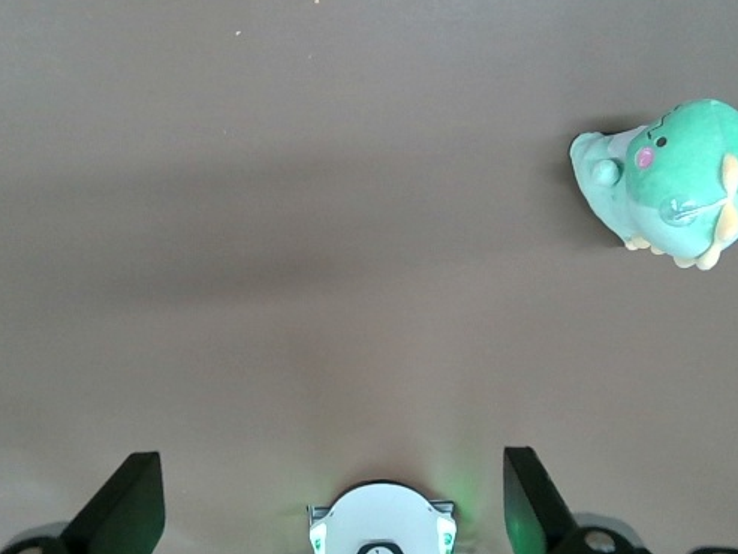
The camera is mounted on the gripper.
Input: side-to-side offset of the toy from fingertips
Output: Right: 24.6 cm
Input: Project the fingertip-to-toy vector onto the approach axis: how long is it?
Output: 28.0 cm
